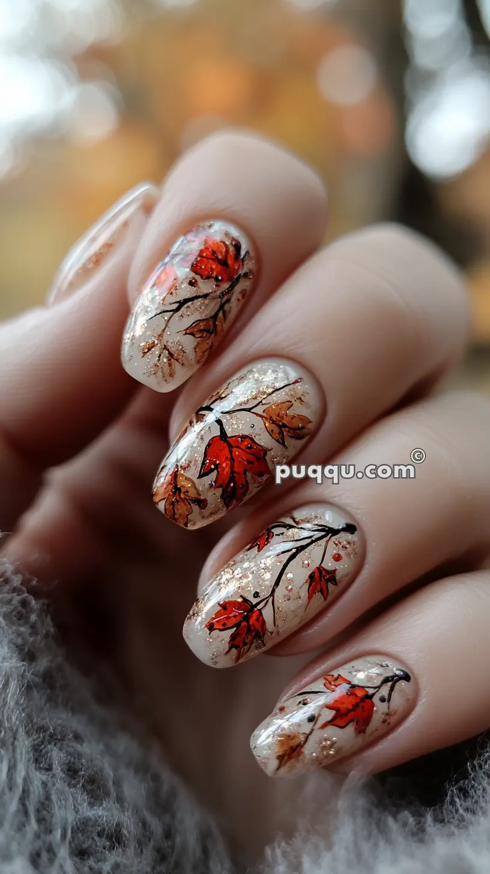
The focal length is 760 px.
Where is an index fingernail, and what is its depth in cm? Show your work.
Position in the image: (188, 305)
Edge pixels: (141, 382), (235, 226)
Apparent size = √((235 - 141)² + (382 - 226)²) = 182 px
Actual size ≈ 1.5 cm
Depth = focal length · actual size / apparent size = 760 · 1.5 / 182 = 6.3 cm
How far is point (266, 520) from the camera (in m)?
0.062
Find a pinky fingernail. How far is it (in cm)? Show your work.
Position in the image: (334, 717)
Edge pixels: (257, 759), (409, 675)
Apparent size = √((409 - 257)² + (759 - 675)²) = 174 px
Actual size ≈ 1.3 cm
Depth = focal length · actual size / apparent size = 760 · 1.3 / 174 = 5.7 cm
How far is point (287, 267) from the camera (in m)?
0.065
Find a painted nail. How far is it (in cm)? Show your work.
Position in the image: (275, 584)
Edge pixels: (194, 653), (352, 521)
Apparent size = √((352 - 194)² + (653 - 521)²) = 206 px
Actual size ≈ 1.6 cm
Depth = focal length · actual size / apparent size = 760 · 1.6 / 206 = 5.9 cm
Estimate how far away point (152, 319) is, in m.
0.060
